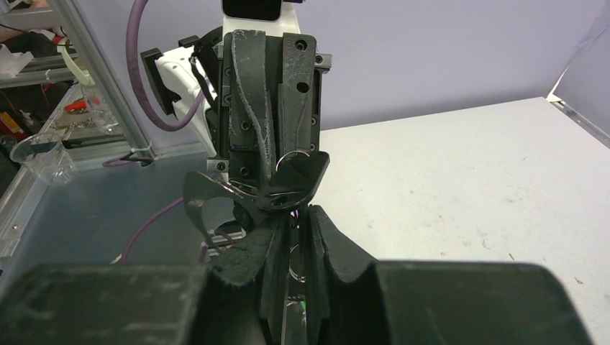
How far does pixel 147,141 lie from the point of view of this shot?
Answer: approx. 0.694 m
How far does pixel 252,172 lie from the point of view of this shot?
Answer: approx. 0.202 m
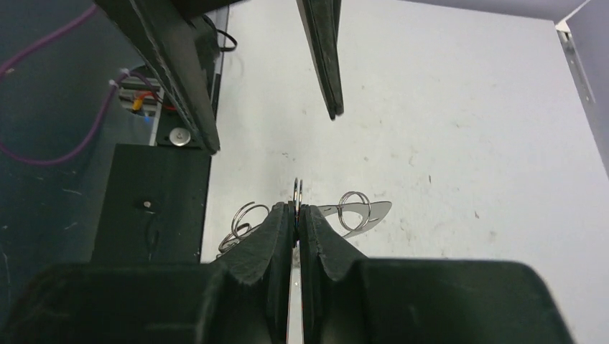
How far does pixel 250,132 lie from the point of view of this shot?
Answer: approx. 0.485 m
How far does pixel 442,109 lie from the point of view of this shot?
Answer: approx. 0.561 m
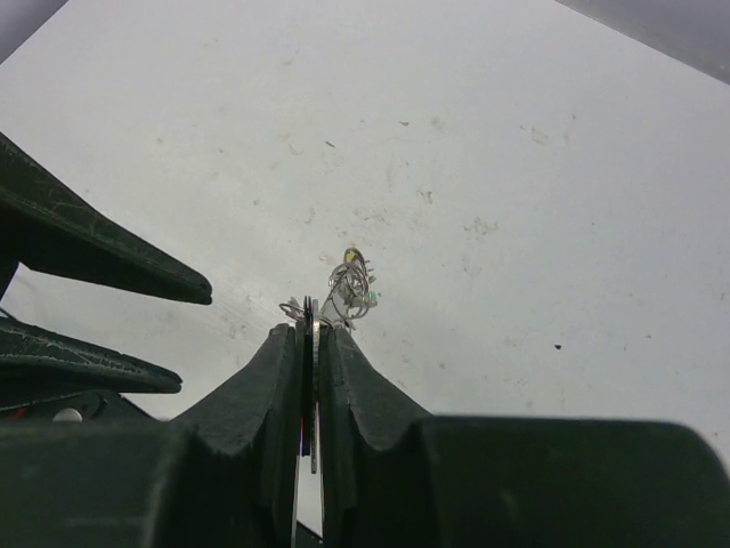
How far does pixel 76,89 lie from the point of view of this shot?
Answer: approx. 0.553 m
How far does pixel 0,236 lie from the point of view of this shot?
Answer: approx. 0.146 m
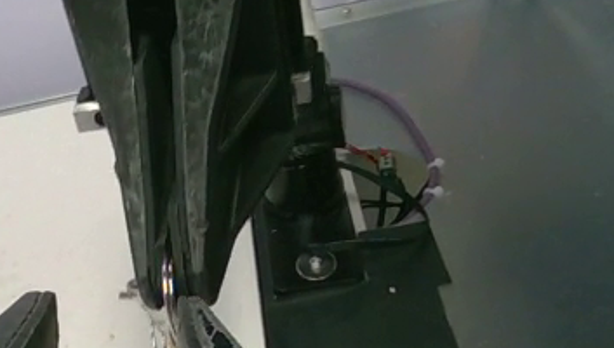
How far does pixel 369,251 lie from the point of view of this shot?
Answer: approx. 0.601 m
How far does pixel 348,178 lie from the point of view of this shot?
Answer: approx. 0.669 m
